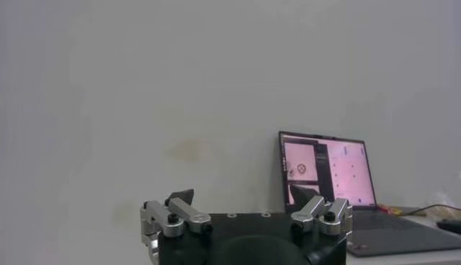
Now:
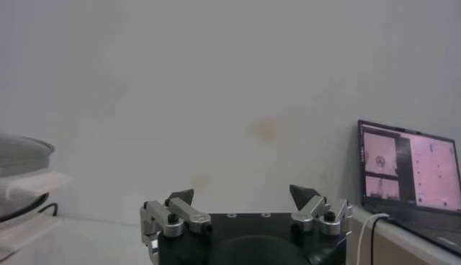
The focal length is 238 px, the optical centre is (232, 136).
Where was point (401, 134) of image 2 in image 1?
[319, 140]
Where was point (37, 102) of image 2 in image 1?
out of view
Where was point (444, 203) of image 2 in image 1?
[359, 200]
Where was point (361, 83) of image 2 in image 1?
[279, 96]
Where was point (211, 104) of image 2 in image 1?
[128, 128]
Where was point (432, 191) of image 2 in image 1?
[348, 191]
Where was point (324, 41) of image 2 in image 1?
[240, 58]
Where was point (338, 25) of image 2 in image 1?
[252, 43]
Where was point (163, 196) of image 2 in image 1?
[81, 233]
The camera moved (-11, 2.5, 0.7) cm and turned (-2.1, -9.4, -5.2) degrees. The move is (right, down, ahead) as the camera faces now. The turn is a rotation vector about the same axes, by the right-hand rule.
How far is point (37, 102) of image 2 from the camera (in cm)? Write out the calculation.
In image 1: out of view, so can't triangulate
Depth ≈ 62.5 cm
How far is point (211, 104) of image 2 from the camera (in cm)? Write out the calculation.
In image 1: (128, 128)
Lens distortion: small
Corrected for the turn = (128, 128) rotated by (2.1, 9.4, 5.2) degrees = (173, 113)
Parallax in x = 173 - 211 = -38 px
Pixels from centre = 173 - 232 = -59 px
Depth = (focal length * move right - pixels from centre * move ahead) / parallax = (238 * (-11) - (-59) * 0.7) / (-38) = (-2618 - (-41.3)) / (-38) = -2576.7 / (-38) = 67.8 cm
